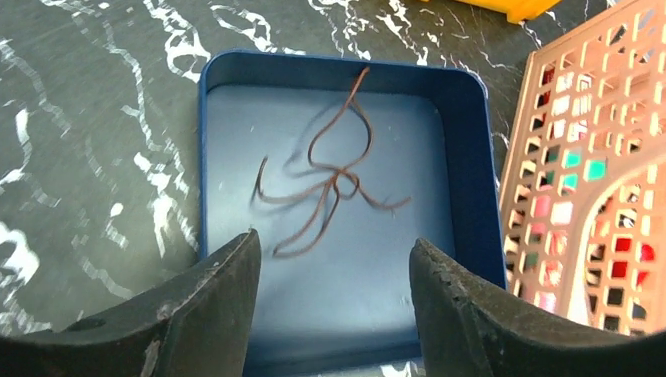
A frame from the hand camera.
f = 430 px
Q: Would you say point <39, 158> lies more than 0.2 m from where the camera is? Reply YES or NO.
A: YES.
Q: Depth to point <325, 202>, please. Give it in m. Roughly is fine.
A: 0.30 m.
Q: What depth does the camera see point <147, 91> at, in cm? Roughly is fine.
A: 28 cm.
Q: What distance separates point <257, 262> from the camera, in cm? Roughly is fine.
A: 15 cm.
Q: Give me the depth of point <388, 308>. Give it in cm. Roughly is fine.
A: 30 cm.
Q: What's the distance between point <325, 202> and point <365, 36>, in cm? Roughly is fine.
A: 14 cm.
